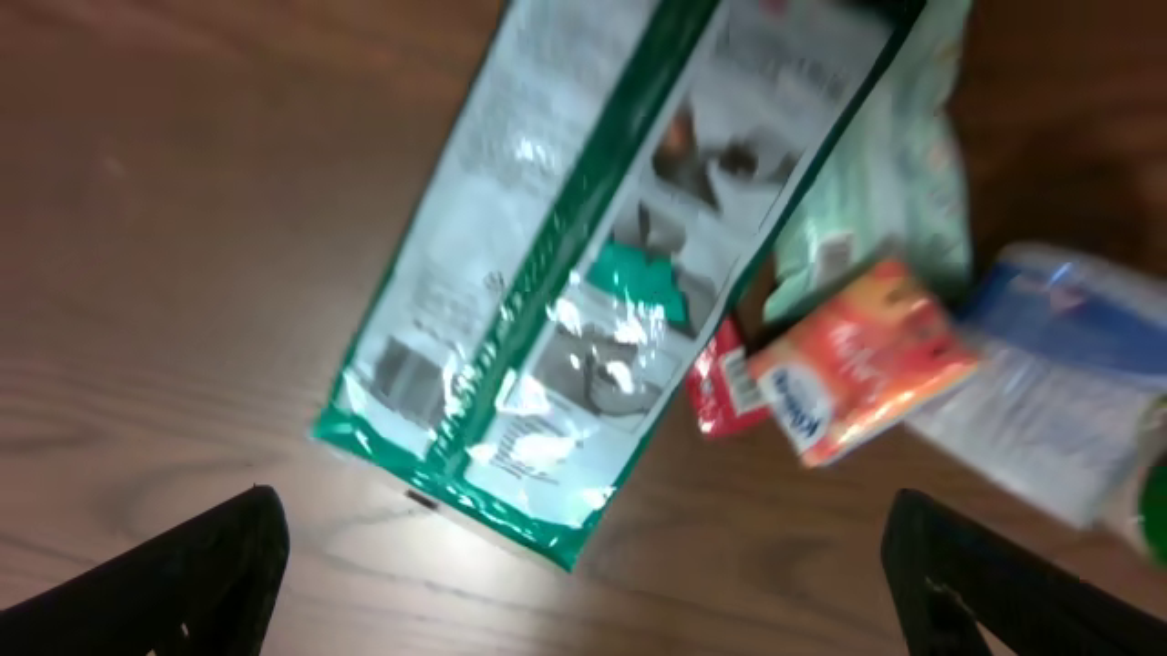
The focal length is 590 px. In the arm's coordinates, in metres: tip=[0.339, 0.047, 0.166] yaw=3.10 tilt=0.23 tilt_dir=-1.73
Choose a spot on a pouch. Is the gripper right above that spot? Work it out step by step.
Pouch: pixel (584, 274)
Spot straight below the gripper: (570, 335)
Offset right in the picture ≈ 0.006 m
Offset up in the picture ≈ 0.025 m
Picture right, in the arm's axes = (cos(yaw), sin(yaw)) = (cos(3.10), sin(3.10)) = (-0.999, 0.042)
Picture up, in the arm's axes = (-sin(yaw), cos(yaw)) = (-0.042, -0.999)
Move = offset right × picture right + offset up × picture up = 0.006 × (-0.999, 0.042) + 0.025 × (-0.042, -0.999) = (-0.007, -0.025) m
New position = tip + move = (0.339, 0.047) + (-0.007, -0.025) = (0.332, 0.022) m
Length of the move = √((-0.007)² + (-0.025)²) = 0.026 m
Lined up (within 0.02 m)? 0.026 ≥ 0.02, so no
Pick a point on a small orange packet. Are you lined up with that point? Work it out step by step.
Small orange packet: pixel (848, 367)
Spot straight below the gripper: (570, 335)
Offset right in the picture ≈ 0.108 m
Offset up in the picture ≈ -0.007 m
Picture right, in the arm's axes = (cos(yaw), sin(yaw)) = (cos(3.10), sin(3.10)) = (-0.999, 0.042)
Picture up, in the arm's axes = (-sin(yaw), cos(yaw)) = (-0.042, -0.999)
Move = offset right × picture right + offset up × picture up = 0.108 × (-0.999, 0.042) + (-0.007) × (-0.042, -0.999) = (-0.108, 0.012) m
New position = tip + move = (0.339, 0.047) + (-0.108, 0.012) = (0.231, 0.059) m
Length of the move = √((-0.108)² + 0.012²) = 0.109 m
Lined up (within 0.02 m)? 0.109 ≥ 0.02, so no
